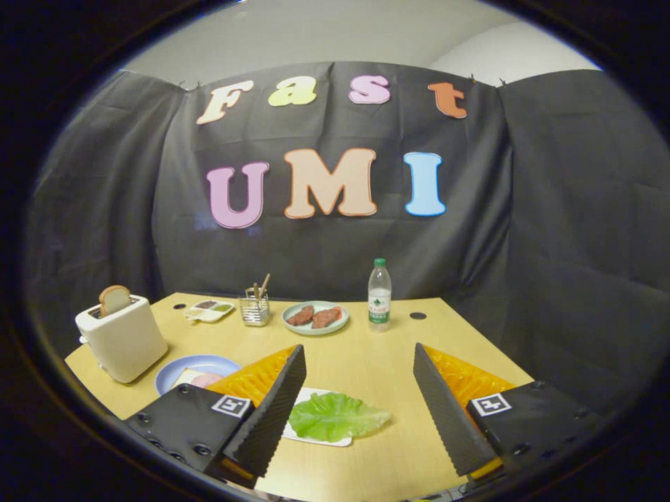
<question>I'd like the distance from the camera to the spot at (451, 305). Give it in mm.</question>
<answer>Maybe 908 millimeters.</answer>
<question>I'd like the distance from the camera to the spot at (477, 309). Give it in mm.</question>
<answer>Maybe 886 millimeters.</answer>
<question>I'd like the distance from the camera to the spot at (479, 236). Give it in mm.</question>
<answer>Maybe 850 millimeters.</answer>
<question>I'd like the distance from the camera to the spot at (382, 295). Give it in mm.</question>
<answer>Maybe 595 millimeters.</answer>
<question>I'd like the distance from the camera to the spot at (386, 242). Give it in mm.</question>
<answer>Maybe 926 millimeters.</answer>
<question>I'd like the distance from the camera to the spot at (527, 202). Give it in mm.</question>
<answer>Maybe 729 millimeters.</answer>
